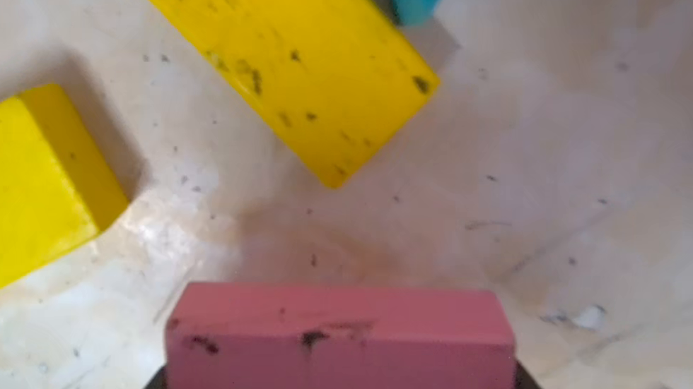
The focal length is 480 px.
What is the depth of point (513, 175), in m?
0.11
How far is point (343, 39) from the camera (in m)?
0.09
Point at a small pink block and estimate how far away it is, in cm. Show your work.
Location: (350, 380)
Endpoints: (167, 373), (512, 385)
Span in pixels = sqrt((512 - 167)**2 + (385 - 373)**2) = 345 px
True span ~ 6.0 cm
Distance = focal length * true span / span in pixels = 480 * 6.0 / 345 = 8.3 cm
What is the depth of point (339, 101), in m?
0.09
